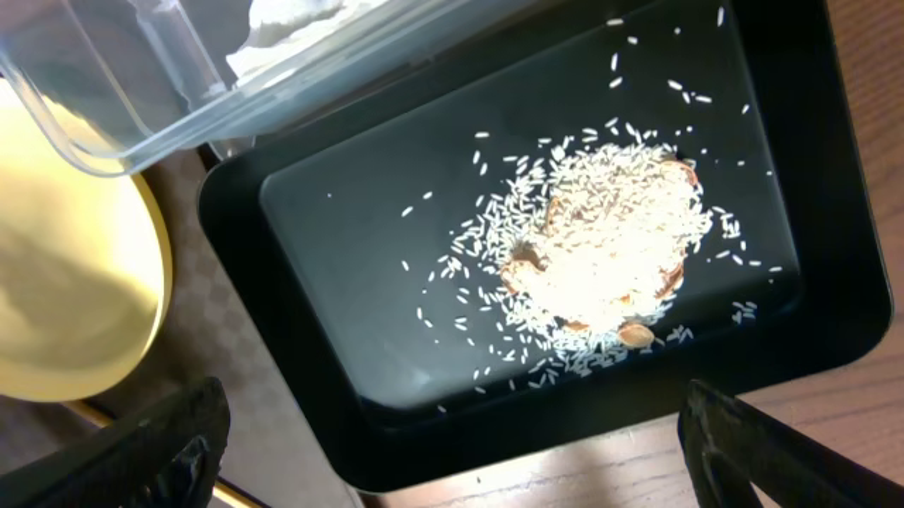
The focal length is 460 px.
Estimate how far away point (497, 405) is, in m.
0.265
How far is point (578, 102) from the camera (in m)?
0.220
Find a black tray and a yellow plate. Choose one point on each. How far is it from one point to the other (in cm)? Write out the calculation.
Black tray: at (305, 199), depth ≈ 24.6 cm
Yellow plate: at (86, 261), depth ≈ 27.0 cm
Offset across the image ≈ 14.2 cm
Depth offset = 27.0 − 24.6 = 2.4 cm
Straight-line distance = √(offset across the image² + depth offset²) = √(14.2² + 2.4²) = 14.4 cm
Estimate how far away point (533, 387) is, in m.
0.261
